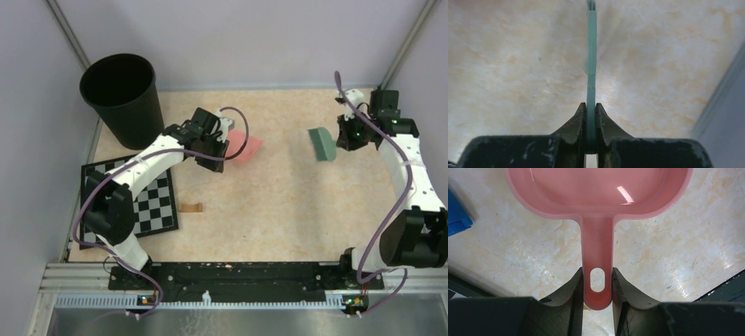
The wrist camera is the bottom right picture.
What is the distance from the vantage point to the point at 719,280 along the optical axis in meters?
0.332

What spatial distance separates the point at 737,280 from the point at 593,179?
0.397 metres

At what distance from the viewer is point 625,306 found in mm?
68

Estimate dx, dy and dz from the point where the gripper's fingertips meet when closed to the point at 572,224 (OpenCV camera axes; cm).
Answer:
(-4.1, -6.1, 8.1)

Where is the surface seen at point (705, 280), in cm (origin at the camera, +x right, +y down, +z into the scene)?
(23.0, 6.3, 32.5)

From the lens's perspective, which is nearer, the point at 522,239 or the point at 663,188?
the point at 663,188

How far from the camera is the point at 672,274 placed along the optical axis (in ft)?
0.991

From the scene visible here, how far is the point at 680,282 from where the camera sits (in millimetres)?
314

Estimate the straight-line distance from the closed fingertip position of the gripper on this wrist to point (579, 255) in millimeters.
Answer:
107

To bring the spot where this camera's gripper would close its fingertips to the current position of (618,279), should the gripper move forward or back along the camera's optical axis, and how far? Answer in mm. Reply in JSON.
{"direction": "back", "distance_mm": 37}

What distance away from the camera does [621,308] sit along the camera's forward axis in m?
0.074

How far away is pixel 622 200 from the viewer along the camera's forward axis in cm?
14.4

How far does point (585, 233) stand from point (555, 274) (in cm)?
15.3

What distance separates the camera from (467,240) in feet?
0.692

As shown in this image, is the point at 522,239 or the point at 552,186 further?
the point at 522,239

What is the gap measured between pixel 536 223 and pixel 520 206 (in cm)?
3.0

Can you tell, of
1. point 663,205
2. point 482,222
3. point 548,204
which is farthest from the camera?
point 482,222

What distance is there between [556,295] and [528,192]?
0.319 feet

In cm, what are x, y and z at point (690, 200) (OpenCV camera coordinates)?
(15.3, -8.7, 25.1)

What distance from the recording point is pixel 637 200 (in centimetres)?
14.3

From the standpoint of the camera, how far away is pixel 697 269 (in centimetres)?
30.9

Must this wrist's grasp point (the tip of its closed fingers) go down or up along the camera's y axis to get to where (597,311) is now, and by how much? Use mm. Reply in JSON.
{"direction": "down", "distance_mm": 100}

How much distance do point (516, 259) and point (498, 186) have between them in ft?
0.340

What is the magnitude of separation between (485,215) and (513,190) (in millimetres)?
127

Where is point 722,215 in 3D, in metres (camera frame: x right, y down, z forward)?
(0.226, -0.067, 0.273)

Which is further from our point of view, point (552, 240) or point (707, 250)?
point (707, 250)

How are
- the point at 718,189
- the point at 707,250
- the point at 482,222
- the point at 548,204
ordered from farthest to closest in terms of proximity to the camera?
the point at 707,250 → the point at 718,189 → the point at 482,222 → the point at 548,204
